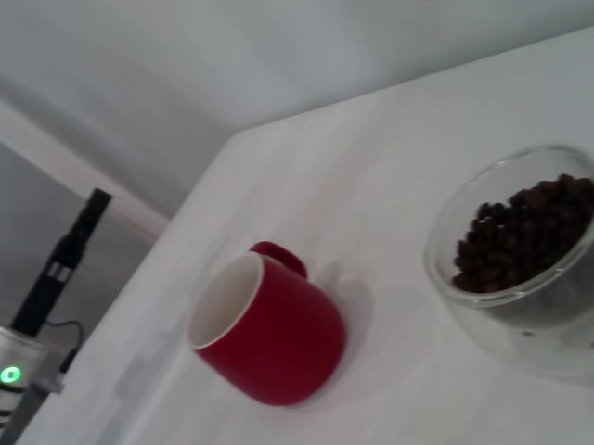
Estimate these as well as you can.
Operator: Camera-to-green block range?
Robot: This image doesn't seem to have a green block in it.
